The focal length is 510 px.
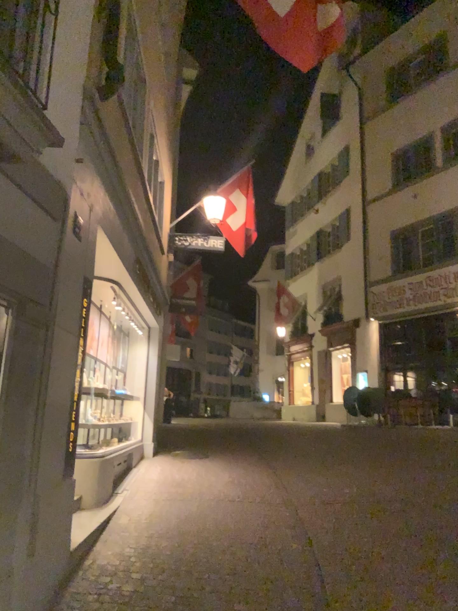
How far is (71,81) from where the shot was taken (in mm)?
3240

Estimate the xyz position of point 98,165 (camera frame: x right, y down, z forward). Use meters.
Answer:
(-1.07, -1.10, 4.17)

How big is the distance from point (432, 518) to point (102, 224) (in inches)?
164

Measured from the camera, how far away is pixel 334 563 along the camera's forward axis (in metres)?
4.00

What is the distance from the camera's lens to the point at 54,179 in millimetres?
3053

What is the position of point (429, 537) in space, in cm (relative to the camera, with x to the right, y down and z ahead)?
(176, 208, 447)

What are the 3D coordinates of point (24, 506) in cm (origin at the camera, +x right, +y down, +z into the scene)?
(-111, 112, 277)

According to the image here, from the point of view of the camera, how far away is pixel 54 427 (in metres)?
3.24

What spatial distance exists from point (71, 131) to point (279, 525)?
3.83 m

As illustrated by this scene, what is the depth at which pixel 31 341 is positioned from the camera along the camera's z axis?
2.85 metres

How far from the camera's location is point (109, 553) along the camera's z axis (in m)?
3.95

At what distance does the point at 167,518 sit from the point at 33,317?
2.85m

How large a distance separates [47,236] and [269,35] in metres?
2.29

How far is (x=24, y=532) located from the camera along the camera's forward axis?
279 cm

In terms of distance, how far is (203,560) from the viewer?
3910 mm

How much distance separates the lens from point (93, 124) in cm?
393
